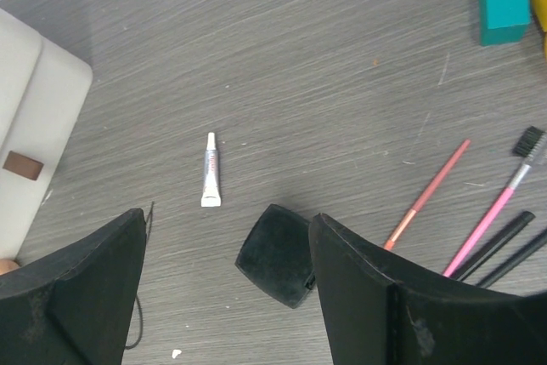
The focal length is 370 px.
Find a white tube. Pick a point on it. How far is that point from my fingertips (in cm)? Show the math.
Where the fingertips would meet: pixel (225, 221), depth ≈ 14.9 cm
White tube: pixel (211, 193), depth ≈ 34.8 cm
Forward = object depth - fingertip depth = 34.8 - 14.9 = 19.9 cm
Right of the fingertips ≈ -1.7 cm
Down from the fingertips ≈ -0.2 cm
Distance = sqrt(forward^2 + right^2 + down^2) = sqrt(19.9^2 + (-1.7)^2 + (-0.2)^2) = 20.0 cm
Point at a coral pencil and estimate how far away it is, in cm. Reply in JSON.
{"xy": [451, 162], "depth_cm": 27.6}
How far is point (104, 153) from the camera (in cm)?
41.5
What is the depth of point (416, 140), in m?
0.292
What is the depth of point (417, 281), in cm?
7.7
